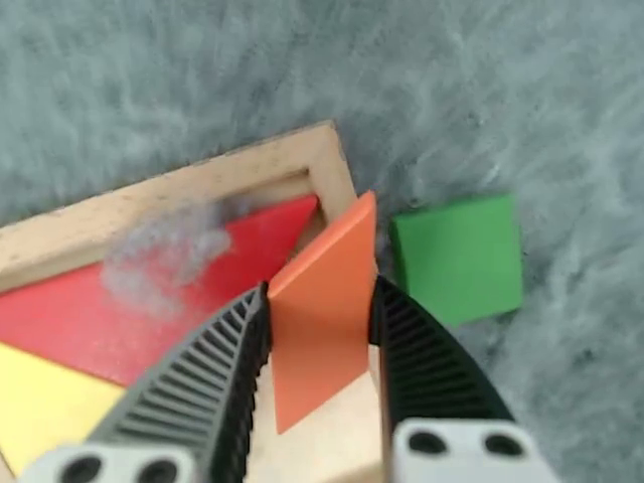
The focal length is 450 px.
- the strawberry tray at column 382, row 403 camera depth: Not in the image.
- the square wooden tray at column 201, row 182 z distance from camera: 11.3 centimeters.
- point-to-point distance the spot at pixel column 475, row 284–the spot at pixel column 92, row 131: 10.8 centimeters.
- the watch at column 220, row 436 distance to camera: Not visible.
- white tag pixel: No white tag in this image.
